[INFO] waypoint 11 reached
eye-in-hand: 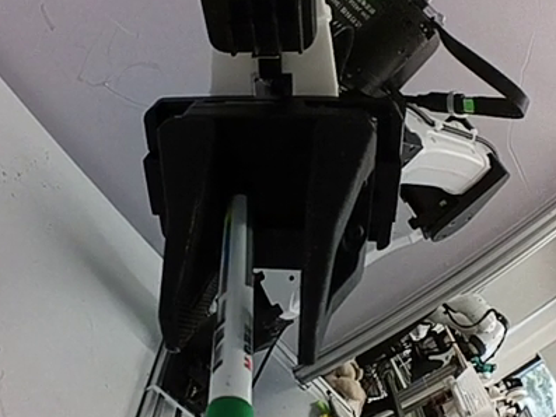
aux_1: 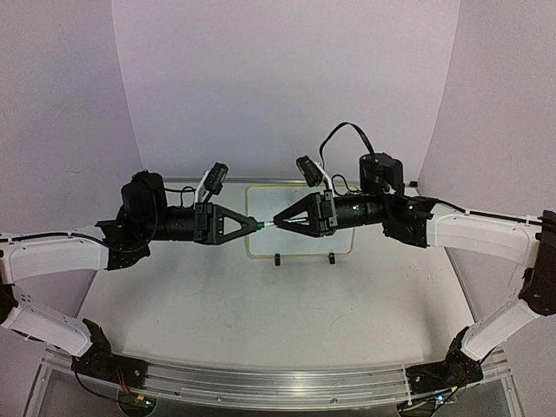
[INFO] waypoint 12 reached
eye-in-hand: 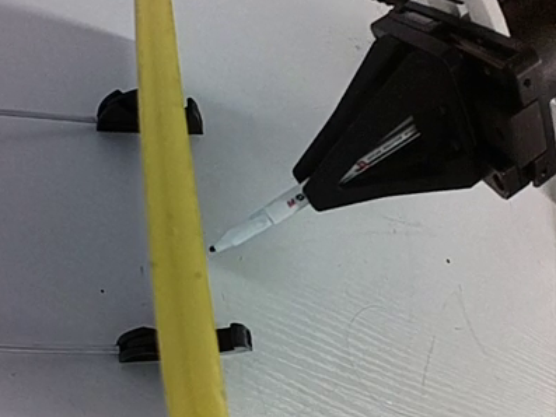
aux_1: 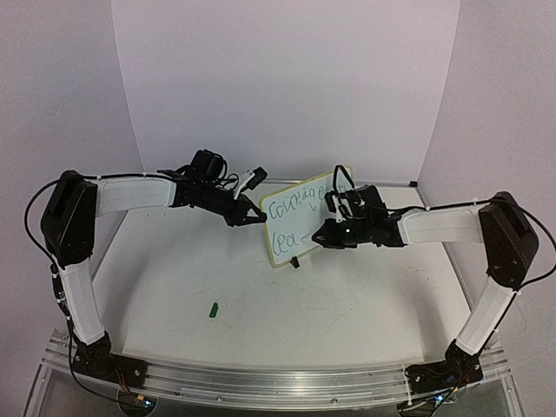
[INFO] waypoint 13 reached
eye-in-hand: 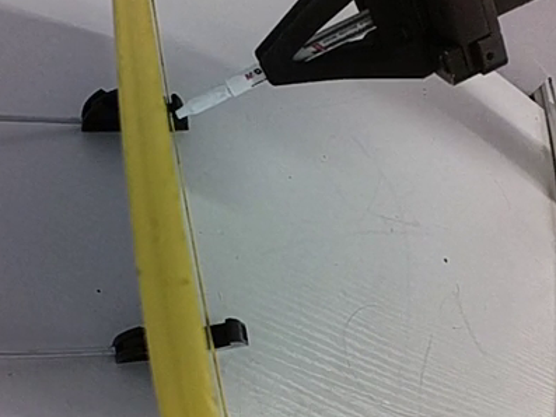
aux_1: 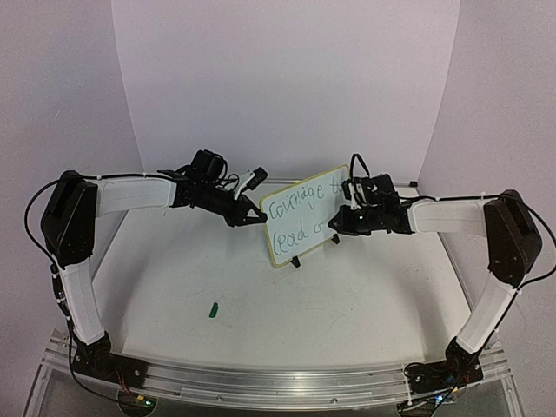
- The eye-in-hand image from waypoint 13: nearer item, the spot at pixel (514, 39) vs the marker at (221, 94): The marker at (221, 94)
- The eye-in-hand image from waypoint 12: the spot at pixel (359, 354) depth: 30 cm
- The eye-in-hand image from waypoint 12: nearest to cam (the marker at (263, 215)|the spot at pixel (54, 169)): The marker at (263, 215)
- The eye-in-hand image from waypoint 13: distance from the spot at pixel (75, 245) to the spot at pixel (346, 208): 20 cm
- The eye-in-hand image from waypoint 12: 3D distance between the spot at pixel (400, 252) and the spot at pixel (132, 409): 23 cm
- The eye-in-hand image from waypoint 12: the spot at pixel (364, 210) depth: 36 cm
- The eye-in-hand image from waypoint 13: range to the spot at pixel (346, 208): 36 cm
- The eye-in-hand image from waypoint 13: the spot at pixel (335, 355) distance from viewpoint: 29 cm
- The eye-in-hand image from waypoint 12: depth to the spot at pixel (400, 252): 36 cm
